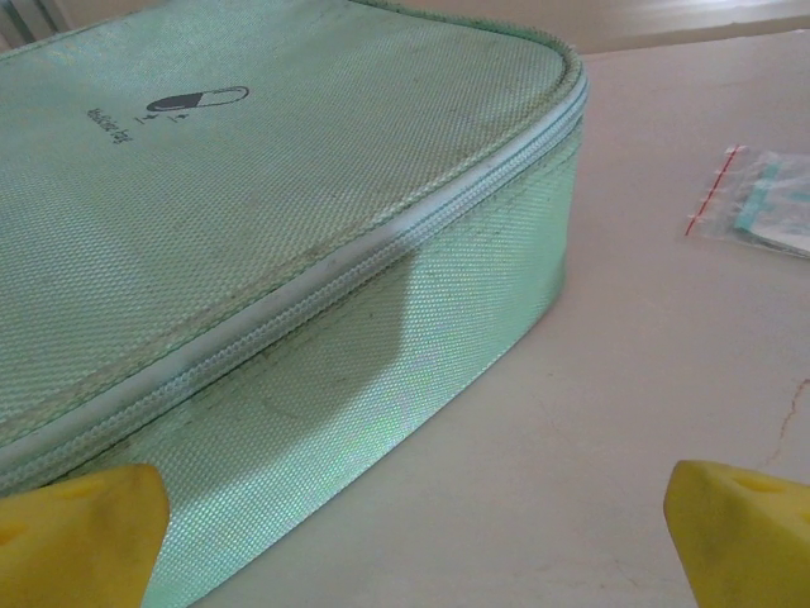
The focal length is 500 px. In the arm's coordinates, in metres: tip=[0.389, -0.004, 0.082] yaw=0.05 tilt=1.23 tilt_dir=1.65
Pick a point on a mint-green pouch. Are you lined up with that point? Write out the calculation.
Mint-green pouch: at (253, 190)
Spot straight below the gripper: (439, 595)
Gap right in the picture ≈ -0.043 m
Gap up in the picture ≈ 0.079 m
Picture right, in the arm's axes = (cos(yaw), sin(yaw)) = (cos(0.05), sin(0.05)) = (0.999, 0.050)
Picture up, in the arm's axes = (-sin(yaw), cos(yaw)) = (-0.050, 0.999)
Move = gap right · picture right + gap up · picture up = -0.043 · (0.999, 0.050) + 0.079 · (-0.050, 0.999) = (-0.047, 0.077) m
Target = tip + move = (0.389, -0.004) + (-0.047, 0.077) = (0.342, 0.073) m
Length of the move = √((-0.047)² + 0.077²) = 0.090 m
Lined up (within 0.02 m)? 0.090 ≥ 0.02, so no
